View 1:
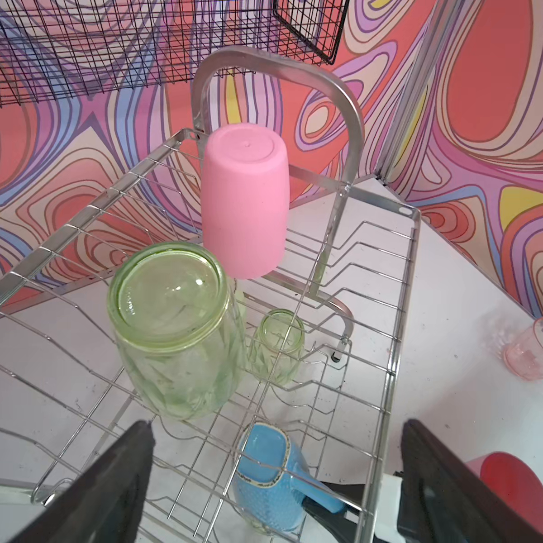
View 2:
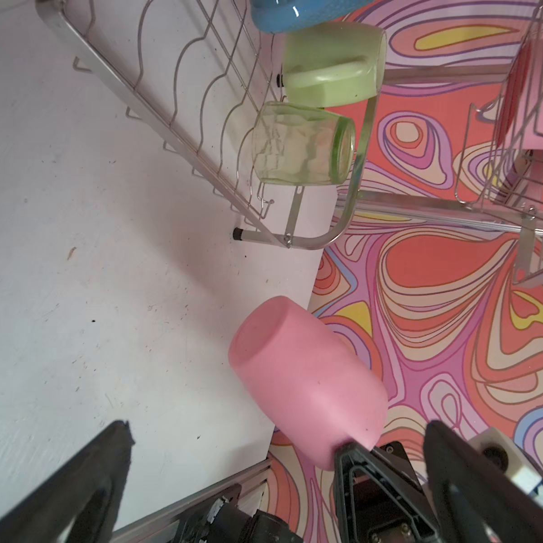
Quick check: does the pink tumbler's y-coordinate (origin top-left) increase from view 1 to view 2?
yes
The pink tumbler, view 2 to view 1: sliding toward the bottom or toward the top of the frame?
toward the top
